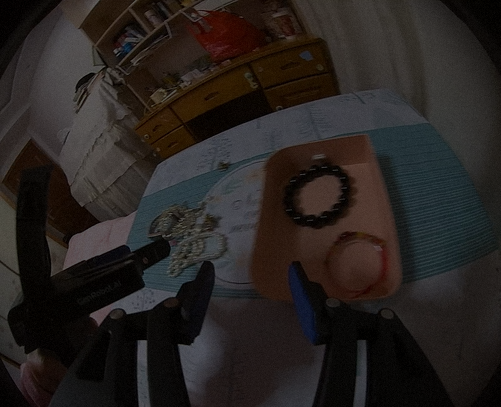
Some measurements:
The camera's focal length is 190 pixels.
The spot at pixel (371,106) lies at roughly 0.263 m from the camera.
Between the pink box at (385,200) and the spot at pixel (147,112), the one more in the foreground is the pink box at (385,200).
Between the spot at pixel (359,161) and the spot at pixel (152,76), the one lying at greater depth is the spot at pixel (152,76).
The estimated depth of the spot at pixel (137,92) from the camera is 0.976 m.
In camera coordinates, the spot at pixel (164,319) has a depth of 0.063 m.
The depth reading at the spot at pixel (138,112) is 1.069 m.
